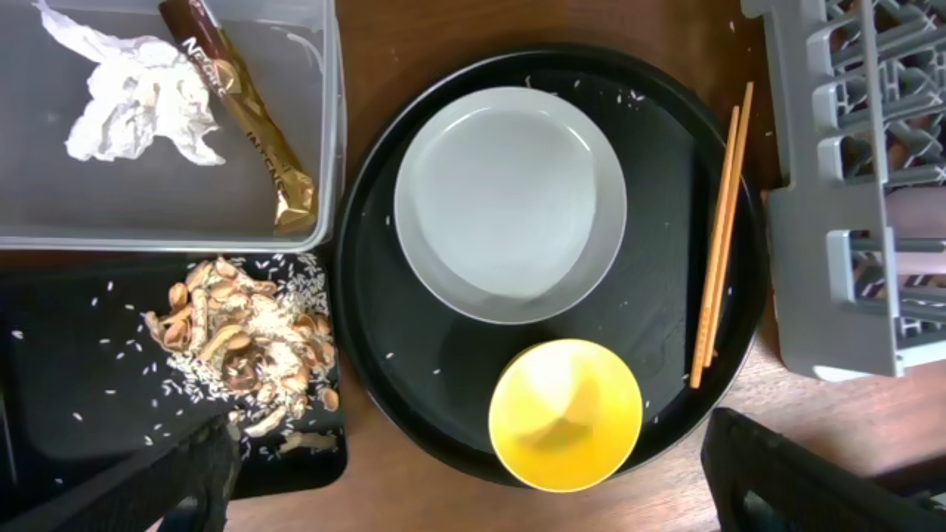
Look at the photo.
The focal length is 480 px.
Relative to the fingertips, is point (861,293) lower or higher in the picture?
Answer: higher
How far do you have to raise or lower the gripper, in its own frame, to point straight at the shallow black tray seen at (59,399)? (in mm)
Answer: down 182 millimeters
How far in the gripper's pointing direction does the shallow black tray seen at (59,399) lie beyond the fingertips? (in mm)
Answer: 213 millimeters
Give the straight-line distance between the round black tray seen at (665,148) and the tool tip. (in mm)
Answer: 384 millimeters
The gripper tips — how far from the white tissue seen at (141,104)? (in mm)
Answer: 348 millimeters
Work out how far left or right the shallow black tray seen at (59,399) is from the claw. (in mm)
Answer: left 320 millimeters
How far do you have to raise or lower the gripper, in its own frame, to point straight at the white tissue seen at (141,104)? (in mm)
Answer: up 30 millimeters
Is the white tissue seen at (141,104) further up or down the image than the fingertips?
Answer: up
